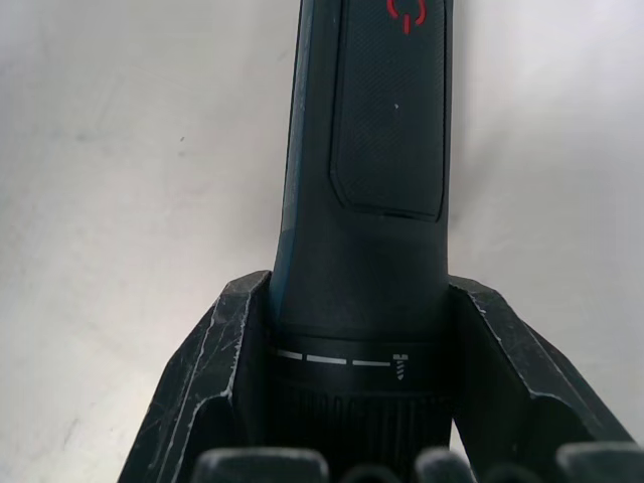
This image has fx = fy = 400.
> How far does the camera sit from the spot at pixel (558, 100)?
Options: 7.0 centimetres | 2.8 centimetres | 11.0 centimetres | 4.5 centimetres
11.0 centimetres
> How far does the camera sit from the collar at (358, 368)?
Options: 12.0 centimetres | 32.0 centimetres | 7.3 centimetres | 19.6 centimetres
7.3 centimetres
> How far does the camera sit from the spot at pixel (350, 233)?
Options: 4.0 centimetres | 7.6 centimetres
7.6 centimetres
